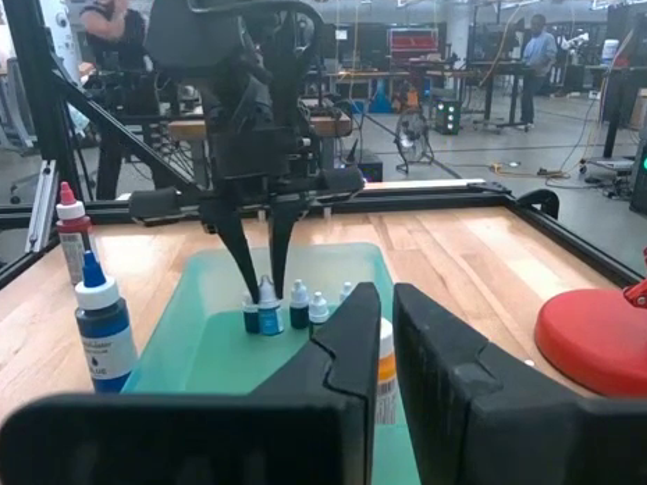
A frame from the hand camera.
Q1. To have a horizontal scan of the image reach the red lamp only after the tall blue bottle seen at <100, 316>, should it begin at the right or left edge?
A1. left

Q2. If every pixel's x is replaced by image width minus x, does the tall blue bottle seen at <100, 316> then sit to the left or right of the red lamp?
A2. right

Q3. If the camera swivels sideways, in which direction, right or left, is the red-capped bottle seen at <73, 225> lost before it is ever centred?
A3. right

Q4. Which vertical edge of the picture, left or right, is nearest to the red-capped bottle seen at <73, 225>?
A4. left

